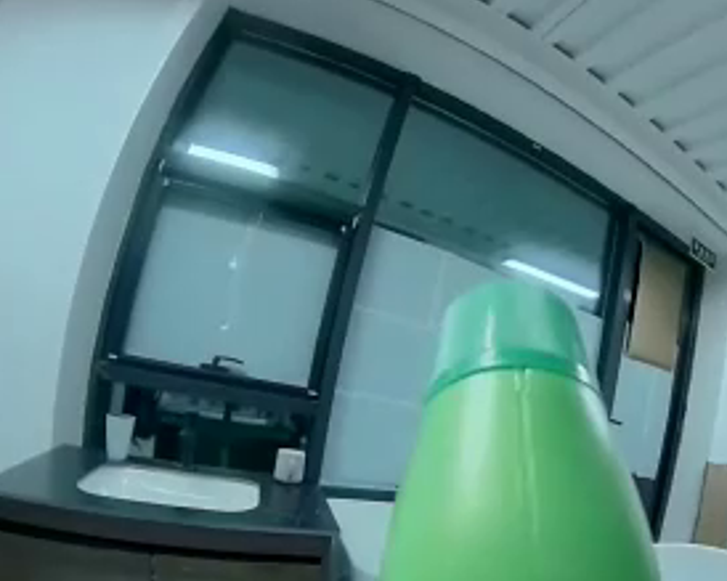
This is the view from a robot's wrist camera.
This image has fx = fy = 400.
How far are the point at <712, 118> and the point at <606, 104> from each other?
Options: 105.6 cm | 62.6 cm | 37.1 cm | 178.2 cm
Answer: 62.6 cm
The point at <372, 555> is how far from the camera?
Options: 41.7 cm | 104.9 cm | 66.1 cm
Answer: 104.9 cm
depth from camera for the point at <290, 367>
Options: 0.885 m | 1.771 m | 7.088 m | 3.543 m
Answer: 1.771 m
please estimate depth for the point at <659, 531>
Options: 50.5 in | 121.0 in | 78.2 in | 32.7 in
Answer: 78.2 in
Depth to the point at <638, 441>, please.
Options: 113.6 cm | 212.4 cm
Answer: 212.4 cm
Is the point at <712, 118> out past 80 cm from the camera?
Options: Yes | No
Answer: Yes
